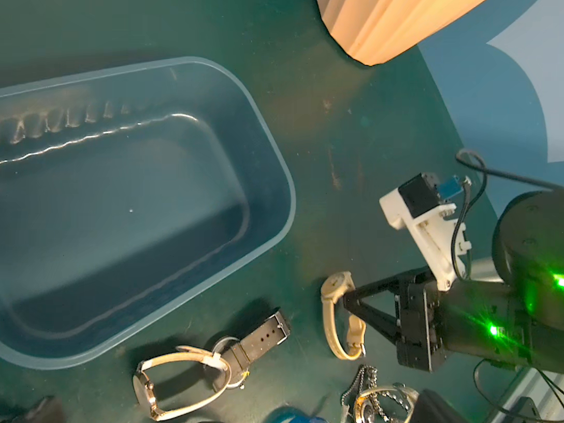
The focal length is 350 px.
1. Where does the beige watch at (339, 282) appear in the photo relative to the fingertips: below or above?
above
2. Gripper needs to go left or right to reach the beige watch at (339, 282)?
right
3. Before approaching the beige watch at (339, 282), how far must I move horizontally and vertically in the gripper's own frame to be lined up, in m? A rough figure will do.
right 0.10, down 0.15
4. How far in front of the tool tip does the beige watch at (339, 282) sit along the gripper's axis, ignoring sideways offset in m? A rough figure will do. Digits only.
0.22
